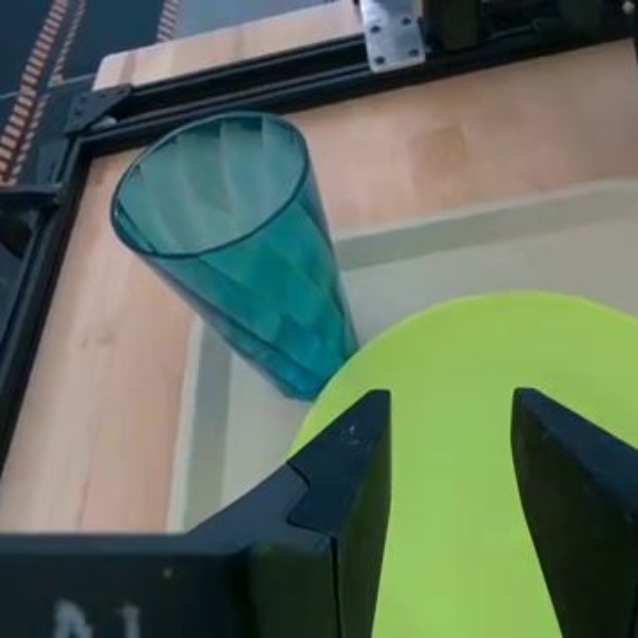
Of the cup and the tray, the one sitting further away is the tray.
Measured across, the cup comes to 8.0 centimetres.
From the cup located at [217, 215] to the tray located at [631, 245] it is 25.9 centimetres.
